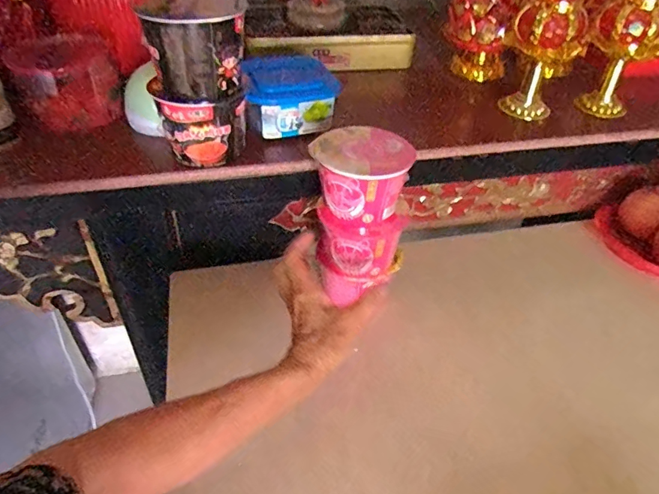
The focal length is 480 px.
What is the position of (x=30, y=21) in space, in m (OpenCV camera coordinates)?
(-0.355, -0.268, 0.570)

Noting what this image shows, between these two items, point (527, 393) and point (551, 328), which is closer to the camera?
point (527, 393)

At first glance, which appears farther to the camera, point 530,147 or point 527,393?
point 530,147

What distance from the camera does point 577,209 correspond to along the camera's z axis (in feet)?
2.368

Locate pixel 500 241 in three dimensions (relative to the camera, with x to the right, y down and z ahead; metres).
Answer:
(0.251, -0.008, 0.694)

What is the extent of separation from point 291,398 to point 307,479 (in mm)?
76

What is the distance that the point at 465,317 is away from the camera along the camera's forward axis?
0.587m

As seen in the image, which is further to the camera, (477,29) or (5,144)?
(477,29)

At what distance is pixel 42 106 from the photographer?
1.706 feet

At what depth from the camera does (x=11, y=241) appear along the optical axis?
55.2 cm

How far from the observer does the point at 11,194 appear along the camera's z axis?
47.7 centimetres

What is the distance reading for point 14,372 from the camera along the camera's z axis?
116.9 cm

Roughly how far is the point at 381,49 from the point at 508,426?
540 millimetres

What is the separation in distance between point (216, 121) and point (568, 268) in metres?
0.505

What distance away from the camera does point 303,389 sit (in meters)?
0.405

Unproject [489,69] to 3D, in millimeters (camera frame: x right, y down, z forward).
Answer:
(241, -269, 716)

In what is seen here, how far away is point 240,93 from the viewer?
0.477 metres

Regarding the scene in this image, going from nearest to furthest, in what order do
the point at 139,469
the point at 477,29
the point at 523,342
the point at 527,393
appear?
1. the point at 139,469
2. the point at 527,393
3. the point at 523,342
4. the point at 477,29

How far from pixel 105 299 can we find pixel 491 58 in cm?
65.9

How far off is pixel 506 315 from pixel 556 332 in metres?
0.060

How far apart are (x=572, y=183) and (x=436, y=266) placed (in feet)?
0.789

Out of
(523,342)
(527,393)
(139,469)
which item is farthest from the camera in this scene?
(523,342)

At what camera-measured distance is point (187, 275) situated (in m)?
0.612
